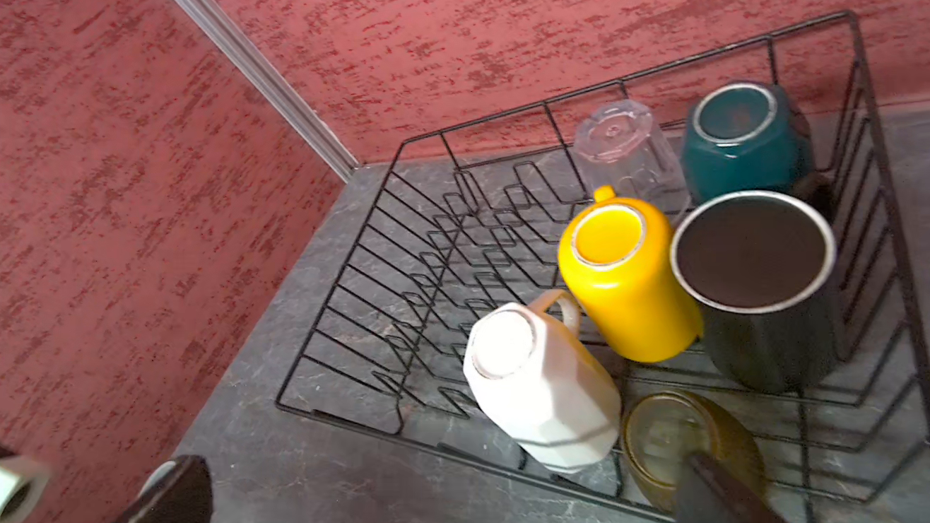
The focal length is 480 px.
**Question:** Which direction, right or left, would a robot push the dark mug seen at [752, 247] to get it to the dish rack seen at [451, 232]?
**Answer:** left

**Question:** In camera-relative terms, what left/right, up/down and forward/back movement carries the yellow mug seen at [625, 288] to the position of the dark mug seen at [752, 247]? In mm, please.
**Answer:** 57 millimeters to the right, 28 millimeters up, 39 millimeters back

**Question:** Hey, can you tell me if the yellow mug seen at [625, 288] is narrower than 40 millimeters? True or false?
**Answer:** false

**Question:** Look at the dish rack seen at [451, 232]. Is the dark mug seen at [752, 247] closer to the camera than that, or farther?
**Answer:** closer

